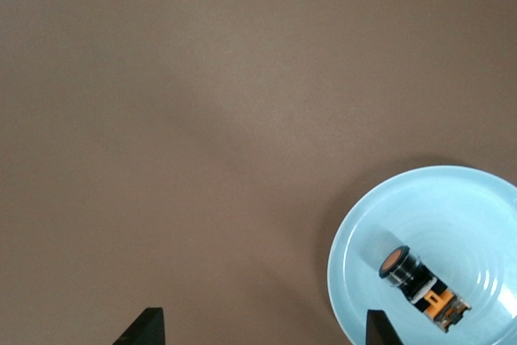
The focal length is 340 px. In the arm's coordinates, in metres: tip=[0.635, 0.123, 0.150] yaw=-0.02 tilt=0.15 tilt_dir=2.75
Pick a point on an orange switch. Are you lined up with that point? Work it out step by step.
Orange switch: at (425, 290)
Going straight down, the gripper lands at: (298, 258)
Gap right in the picture ≈ 0.102 m
Gap up in the picture ≈ -0.015 m
Picture right, in the arm's axes = (cos(yaw), sin(yaw)) = (cos(-0.02), sin(-0.02)) = (1.000, -0.020)
Picture up, in the arm's axes = (-sin(yaw), cos(yaw)) = (0.020, 1.000)
Move = gap right × picture right + gap up × picture up = 0.102 × (1.000, -0.020) + (-0.015) × (0.020, 1.000) = (0.102, -0.017) m
Target = tip + move = (0.635, 0.123) + (0.102, -0.017) = (0.737, 0.106) m
Length of the move = √(0.102² + (-0.017)²) = 0.103 m
Lined up (within 0.02 m)? 0.103 ≥ 0.02, so no
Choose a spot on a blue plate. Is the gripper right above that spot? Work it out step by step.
Blue plate: at (497, 222)
Going straight down, the gripper lands at: (298, 258)
Gap right in the picture ≈ 0.169 m
Gap up in the picture ≈ 0.033 m
Picture right, in the arm's axes = (cos(yaw), sin(yaw)) = (cos(-0.02), sin(-0.02)) = (1.000, -0.020)
Picture up, in the arm's axes = (-sin(yaw), cos(yaw)) = (0.020, 1.000)
Move = gap right × picture right + gap up × picture up = 0.169 × (1.000, -0.020) + 0.033 × (0.020, 1.000) = (0.170, 0.030) m
Target = tip + move = (0.635, 0.123) + (0.170, 0.030) = (0.805, 0.153) m
Length of the move = √(0.170² + 0.030²) = 0.173 m
Lined up (within 0.02 m)? 0.173 ≥ 0.02, so no
